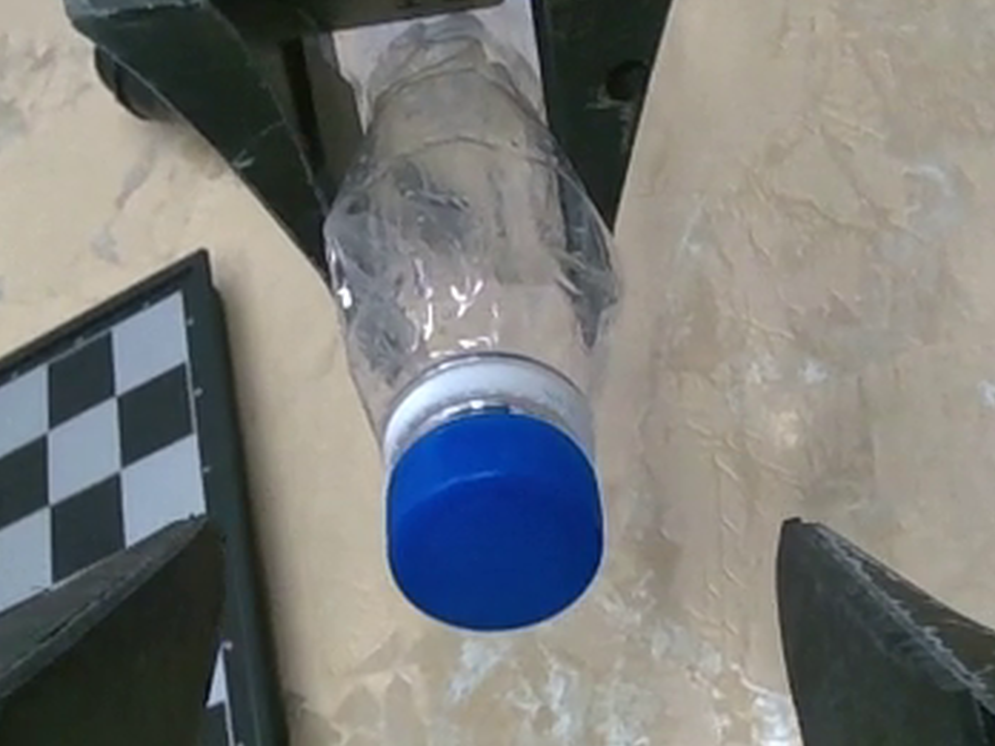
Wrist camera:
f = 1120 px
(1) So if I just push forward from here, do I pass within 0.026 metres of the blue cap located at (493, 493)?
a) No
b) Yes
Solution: b
